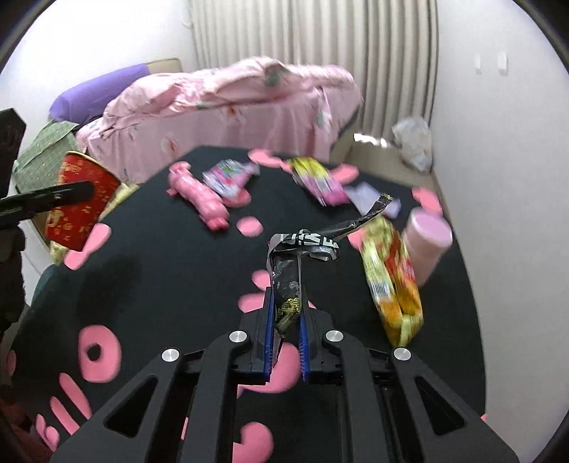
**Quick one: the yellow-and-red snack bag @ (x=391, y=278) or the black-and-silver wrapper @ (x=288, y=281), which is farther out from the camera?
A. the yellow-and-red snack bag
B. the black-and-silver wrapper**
A. the yellow-and-red snack bag

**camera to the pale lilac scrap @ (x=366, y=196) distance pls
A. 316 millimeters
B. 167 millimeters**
A. 316 millimeters

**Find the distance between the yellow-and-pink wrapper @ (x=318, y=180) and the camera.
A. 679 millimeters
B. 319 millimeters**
B. 319 millimeters

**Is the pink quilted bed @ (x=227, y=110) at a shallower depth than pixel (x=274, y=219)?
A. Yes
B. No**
B. No

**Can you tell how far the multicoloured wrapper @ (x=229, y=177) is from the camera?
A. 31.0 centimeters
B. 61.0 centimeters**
A. 31.0 centimeters

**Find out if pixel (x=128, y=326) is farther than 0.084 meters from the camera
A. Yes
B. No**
A. Yes

